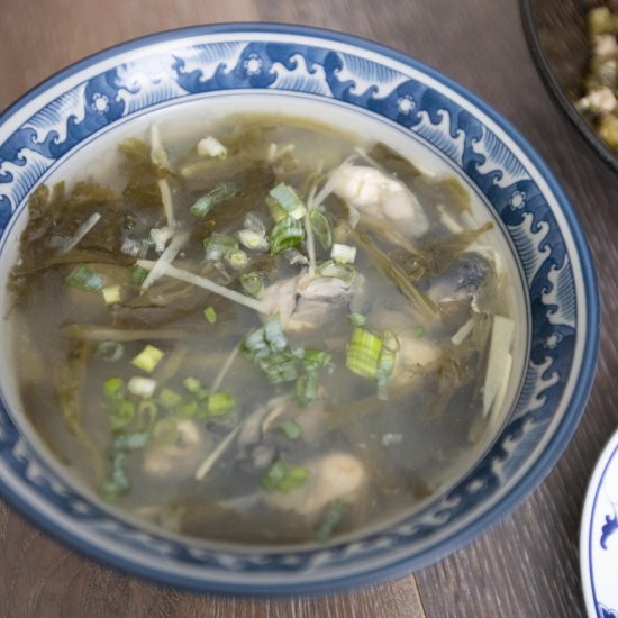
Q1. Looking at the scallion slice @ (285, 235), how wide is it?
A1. 1.0 cm

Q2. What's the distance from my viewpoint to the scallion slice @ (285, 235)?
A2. 34.8 cm

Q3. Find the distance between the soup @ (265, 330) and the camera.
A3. 32.7 cm

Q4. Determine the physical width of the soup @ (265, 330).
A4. 15.9 cm

